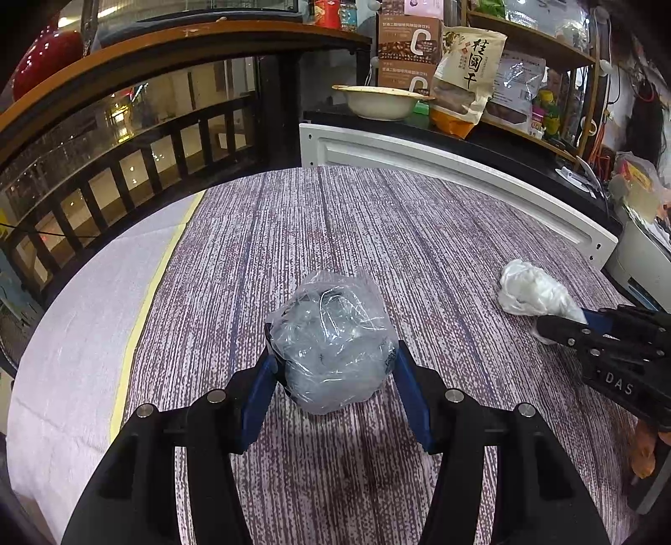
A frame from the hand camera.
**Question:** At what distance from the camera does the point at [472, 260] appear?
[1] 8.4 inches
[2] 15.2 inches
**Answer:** 1

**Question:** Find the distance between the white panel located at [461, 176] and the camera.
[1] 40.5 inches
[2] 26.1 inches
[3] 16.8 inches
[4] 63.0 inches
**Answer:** 3

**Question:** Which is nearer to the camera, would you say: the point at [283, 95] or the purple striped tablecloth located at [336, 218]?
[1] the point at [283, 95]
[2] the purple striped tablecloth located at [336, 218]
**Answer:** 2

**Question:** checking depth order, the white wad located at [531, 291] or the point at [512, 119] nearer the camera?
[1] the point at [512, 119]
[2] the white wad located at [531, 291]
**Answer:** 2

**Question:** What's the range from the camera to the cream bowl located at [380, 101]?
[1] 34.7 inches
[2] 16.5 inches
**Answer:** 2

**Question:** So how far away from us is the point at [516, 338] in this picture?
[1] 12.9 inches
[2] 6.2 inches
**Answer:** 2

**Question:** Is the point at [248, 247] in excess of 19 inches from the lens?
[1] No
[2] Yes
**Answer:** 1

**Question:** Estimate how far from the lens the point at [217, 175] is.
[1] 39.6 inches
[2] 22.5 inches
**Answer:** 1

